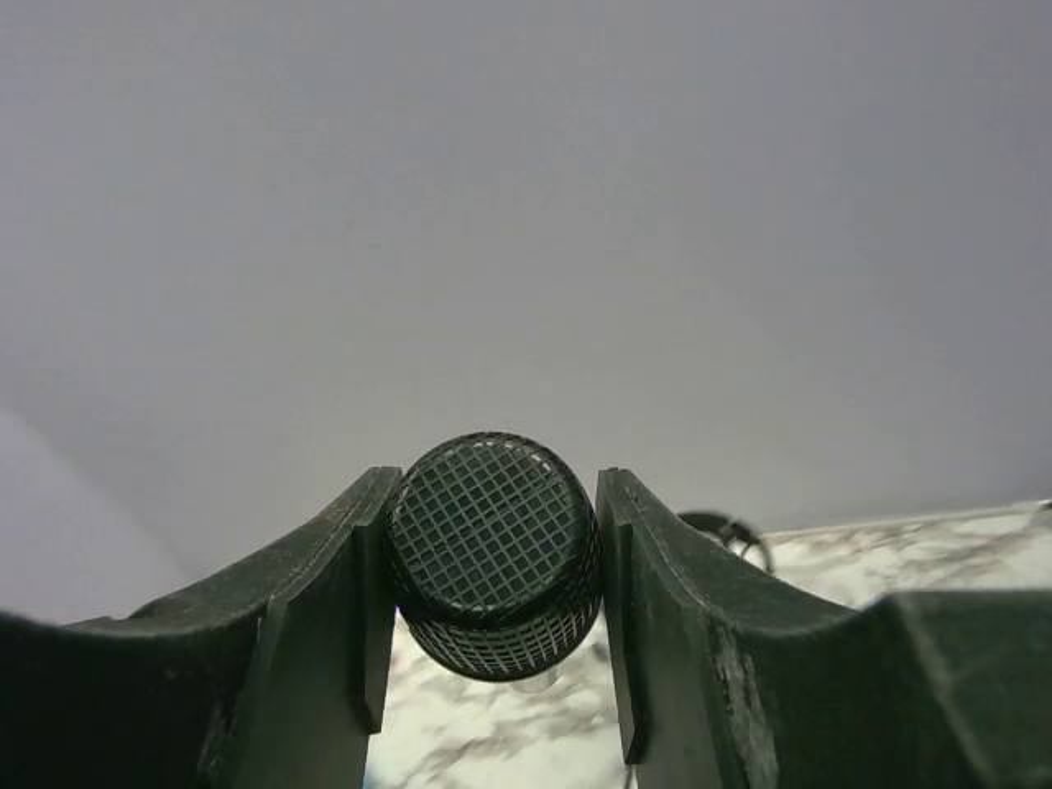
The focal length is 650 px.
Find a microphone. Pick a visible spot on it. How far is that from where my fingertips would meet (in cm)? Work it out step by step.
Where the fingertips would meet: pixel (503, 483), depth ≈ 14.9 cm
Microphone: pixel (495, 558), depth ≈ 11.7 cm
Forward = object depth - fingertip depth = 11.7 - 14.9 = -3.2 cm
Right of the fingertips ≈ 0.0 cm
Down from the fingertips ≈ 0.9 cm
Straight-line distance = √(forward² + right² + down²) = √((-3.2)² + 0.0² + 0.9²) = 3.3 cm
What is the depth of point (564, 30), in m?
0.469
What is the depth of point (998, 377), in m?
0.606
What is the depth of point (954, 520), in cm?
70.6
